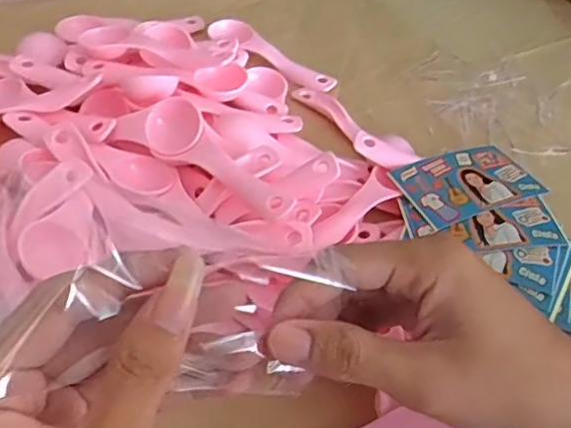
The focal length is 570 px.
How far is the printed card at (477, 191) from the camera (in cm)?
37.3
